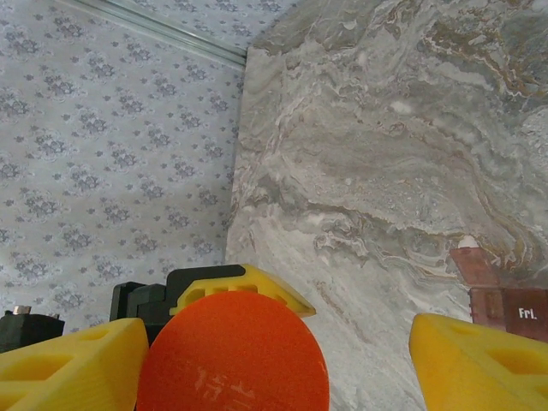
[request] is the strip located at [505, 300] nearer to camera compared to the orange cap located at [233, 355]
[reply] no
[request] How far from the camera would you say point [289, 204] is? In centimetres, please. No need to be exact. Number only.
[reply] 57
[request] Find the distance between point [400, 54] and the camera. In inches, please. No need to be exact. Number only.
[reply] 16
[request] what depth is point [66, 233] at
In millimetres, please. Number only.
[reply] 636
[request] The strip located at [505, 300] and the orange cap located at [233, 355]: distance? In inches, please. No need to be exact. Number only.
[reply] 10
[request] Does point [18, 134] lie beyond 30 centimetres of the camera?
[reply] yes
